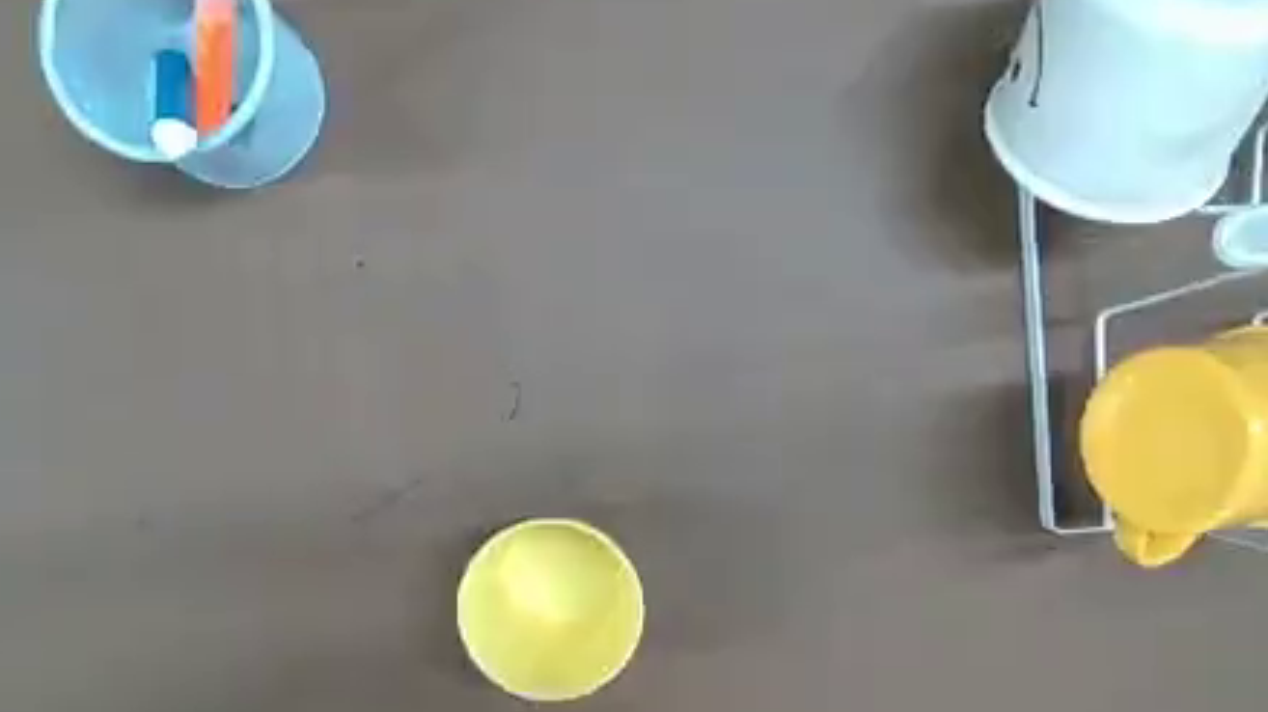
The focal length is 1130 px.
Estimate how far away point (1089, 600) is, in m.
0.535
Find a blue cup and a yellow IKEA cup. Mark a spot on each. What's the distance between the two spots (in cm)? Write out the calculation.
Blue cup: pixel (117, 1), depth: about 44.8 cm
Yellow IKEA cup: pixel (1237, 429), depth: about 36.7 cm
Offset across the image: about 44.1 cm
Depth offset = 44.8 - 36.7 = 8.1 cm
Distance = sqrt(offset across the image^2 + depth offset^2) = sqrt(44.1^2 + 8.1^2) = 44.8 cm
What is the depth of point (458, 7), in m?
0.510
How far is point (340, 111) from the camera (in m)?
0.517
